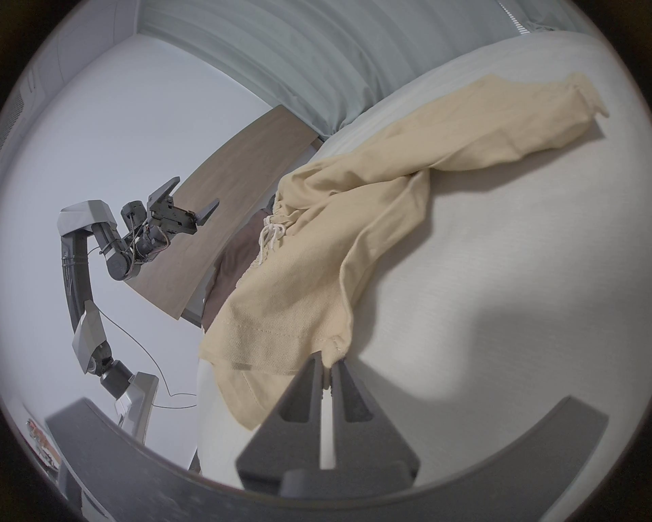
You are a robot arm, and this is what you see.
How far back from the lens is pixel (318,128) in millimeters? Leave out the unit.
Answer: 1106
Please determine how far apart pixel (379,115) and pixel (230,150) are. Measure in millimeters. Leave out the unit.
Answer: 858
how far away is pixel (178,240) from the camera in this shot
Measure in millimeters. Leave out the unit.
Answer: 710
If I'm looking through this camera, how far away is pixel (347,188) in millimeters? Leave out the unit.
Answer: 166
